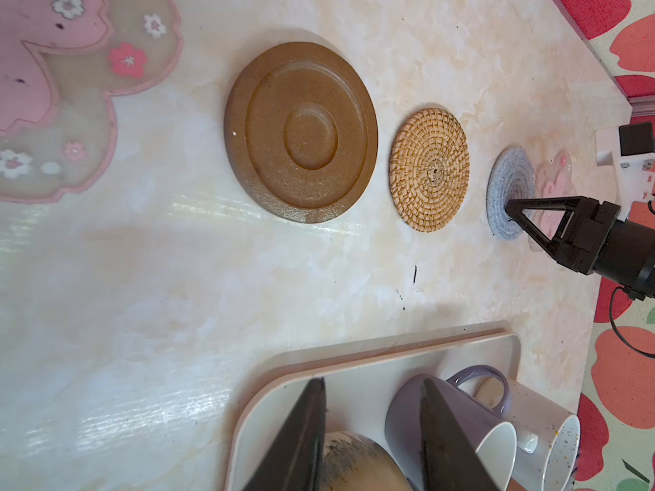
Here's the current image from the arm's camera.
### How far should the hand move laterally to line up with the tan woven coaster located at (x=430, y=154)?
From here, 58 millimeters to the right.

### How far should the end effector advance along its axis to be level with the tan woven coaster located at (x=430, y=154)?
220 millimeters forward.

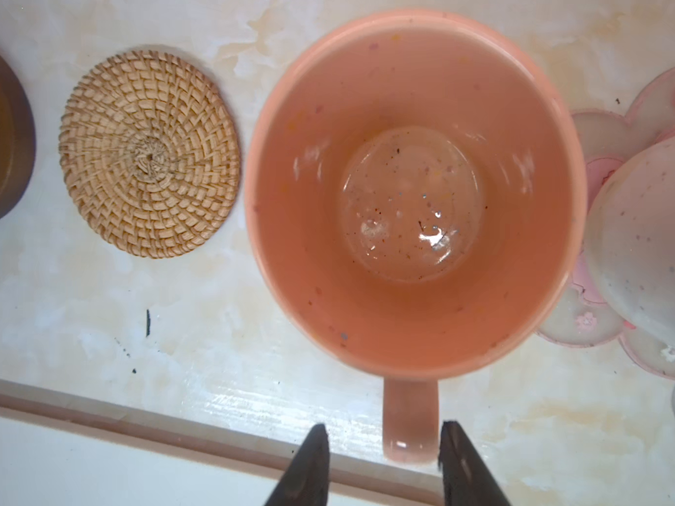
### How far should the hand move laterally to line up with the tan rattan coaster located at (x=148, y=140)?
From here, 132 millimeters to the left.

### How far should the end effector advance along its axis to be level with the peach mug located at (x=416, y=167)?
110 millimeters forward.

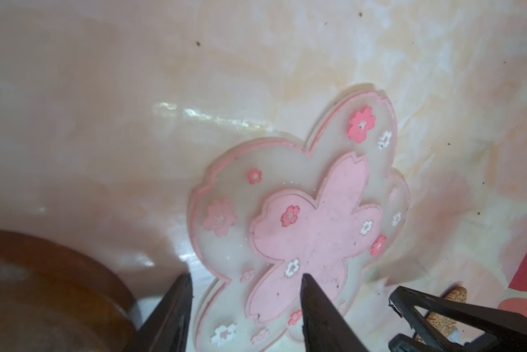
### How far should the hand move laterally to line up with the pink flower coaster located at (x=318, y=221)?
From here, 40 millimeters to the right.

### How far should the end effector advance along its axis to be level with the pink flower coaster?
31 millimeters forward.

